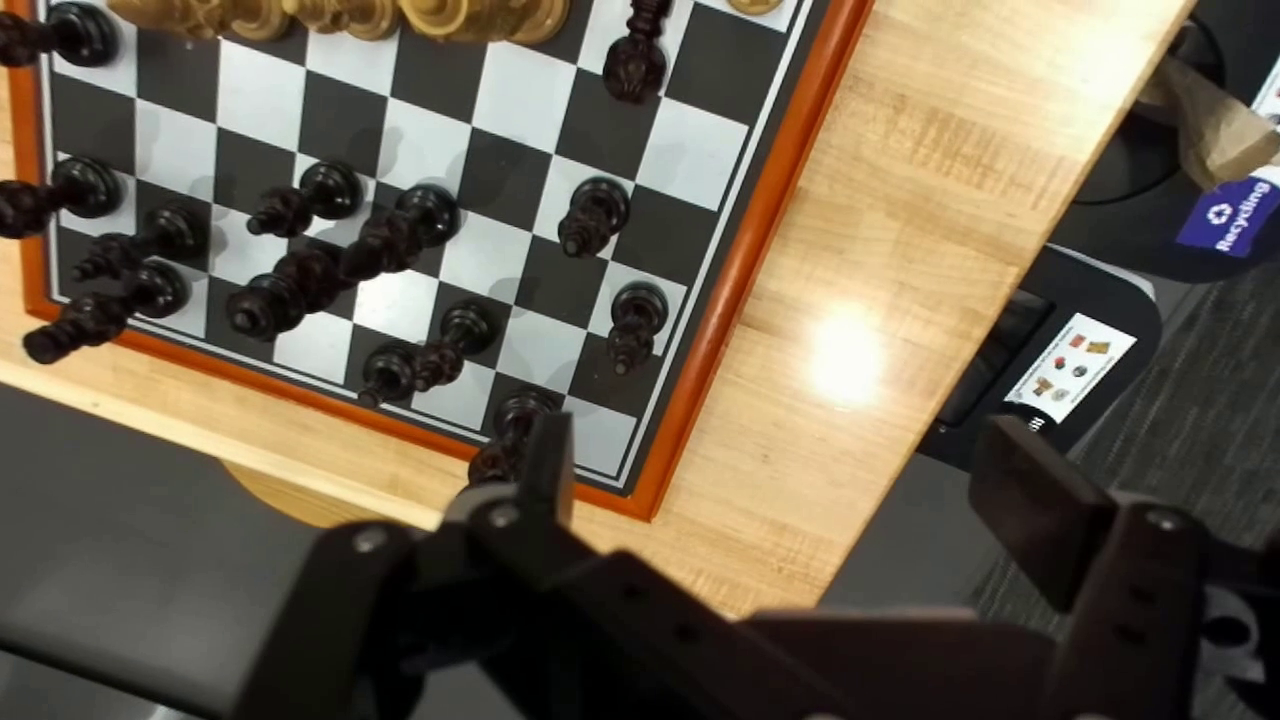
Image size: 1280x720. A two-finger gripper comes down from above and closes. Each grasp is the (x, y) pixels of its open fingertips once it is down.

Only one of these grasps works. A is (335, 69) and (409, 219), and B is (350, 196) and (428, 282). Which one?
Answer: B

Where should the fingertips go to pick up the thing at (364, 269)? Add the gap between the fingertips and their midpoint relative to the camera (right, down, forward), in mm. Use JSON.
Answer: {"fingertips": [[308, 206], [462, 273]], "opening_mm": 68, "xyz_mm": [-106, -50, 304]}

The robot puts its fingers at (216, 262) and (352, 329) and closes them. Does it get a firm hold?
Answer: Yes

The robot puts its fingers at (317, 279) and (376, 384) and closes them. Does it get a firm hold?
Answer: No

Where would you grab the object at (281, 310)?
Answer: [[249, 250], [320, 339]]

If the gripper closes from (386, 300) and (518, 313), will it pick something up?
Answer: No

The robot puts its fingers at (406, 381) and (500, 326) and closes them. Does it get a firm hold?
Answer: Yes

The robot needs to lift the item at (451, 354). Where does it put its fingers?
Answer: [[407, 362], [491, 345]]

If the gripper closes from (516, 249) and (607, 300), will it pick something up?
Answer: No

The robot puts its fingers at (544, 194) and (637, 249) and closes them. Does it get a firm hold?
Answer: Yes

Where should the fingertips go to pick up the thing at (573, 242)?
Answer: [[530, 194], [649, 251]]

